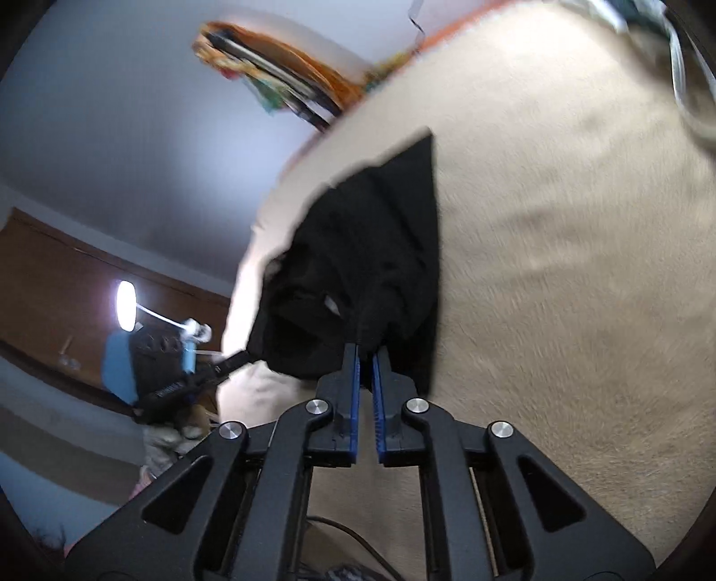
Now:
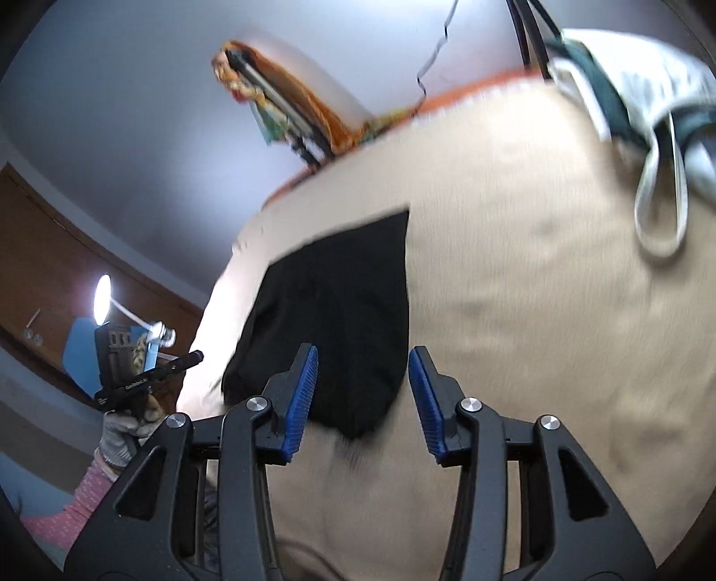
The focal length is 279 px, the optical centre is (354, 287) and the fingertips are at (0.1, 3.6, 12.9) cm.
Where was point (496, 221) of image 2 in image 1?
[533, 125]
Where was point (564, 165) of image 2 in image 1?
[587, 63]
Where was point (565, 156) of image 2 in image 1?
[584, 56]
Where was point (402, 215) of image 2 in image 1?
[425, 140]
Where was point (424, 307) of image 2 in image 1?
[470, 230]
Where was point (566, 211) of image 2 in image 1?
[605, 104]
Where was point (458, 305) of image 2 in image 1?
[513, 219]
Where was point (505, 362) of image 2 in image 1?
[584, 275]
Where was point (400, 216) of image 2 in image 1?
[423, 141]
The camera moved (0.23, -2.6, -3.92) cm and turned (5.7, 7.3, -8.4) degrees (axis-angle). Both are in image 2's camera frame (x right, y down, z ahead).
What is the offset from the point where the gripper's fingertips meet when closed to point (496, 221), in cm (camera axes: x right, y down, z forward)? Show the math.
Same point in image 1: (533, 125)
Lens distortion: too large to triangulate
Depth ≈ 20.3 cm
Right of the camera ≈ 11.7 cm
Down from the camera ≈ -5.4 cm
From the fingertips = (right, down, depth) - fingertips = (11.7, -5.4, 20.3) - (0.1, 3.6, 12.9) = (11.6, -9.0, 7.4) cm
Would closing now pinch that exact spot? no
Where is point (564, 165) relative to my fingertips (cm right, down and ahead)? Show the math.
Same point in image 1: (587, 63)
Lens distortion: too large to triangulate
Depth ≈ 17.6 cm
Right of the camera ≈ 18.6 cm
Down from the camera ≈ -10.8 cm
From the fingertips = (right, down, depth) - fingertips = (18.6, -10.8, 17.6) - (0.1, 3.6, 12.9) = (18.5, -14.4, 4.7) cm
Would closing now pinch that exact spot? no
